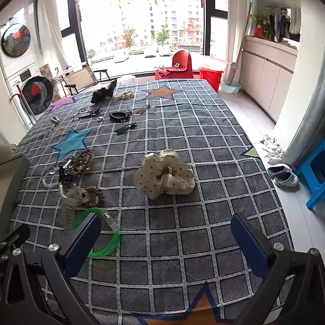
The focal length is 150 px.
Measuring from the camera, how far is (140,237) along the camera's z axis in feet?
0.630

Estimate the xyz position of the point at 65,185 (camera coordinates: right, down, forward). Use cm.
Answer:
(-19.1, 4.3, 25.7)

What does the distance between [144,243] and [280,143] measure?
54.45 inches

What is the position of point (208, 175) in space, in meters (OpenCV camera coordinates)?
(0.079, 0.021, 0.256)

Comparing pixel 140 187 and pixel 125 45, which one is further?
pixel 125 45

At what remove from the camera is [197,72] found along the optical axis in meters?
1.739

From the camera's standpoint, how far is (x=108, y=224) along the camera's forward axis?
206 millimetres

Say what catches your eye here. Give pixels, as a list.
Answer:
- green bangle (104, 237)

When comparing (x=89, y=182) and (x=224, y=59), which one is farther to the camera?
(x=224, y=59)

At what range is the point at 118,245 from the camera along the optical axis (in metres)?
0.184

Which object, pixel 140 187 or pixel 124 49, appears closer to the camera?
pixel 140 187

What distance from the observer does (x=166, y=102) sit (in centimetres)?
44.0

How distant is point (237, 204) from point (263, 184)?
0.224ft

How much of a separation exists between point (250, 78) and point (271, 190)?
1.917 meters

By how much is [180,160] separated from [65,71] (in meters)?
2.002

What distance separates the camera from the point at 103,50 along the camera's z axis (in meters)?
1.635

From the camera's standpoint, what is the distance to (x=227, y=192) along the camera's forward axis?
0.231 metres

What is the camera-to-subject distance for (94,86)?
1.541 meters
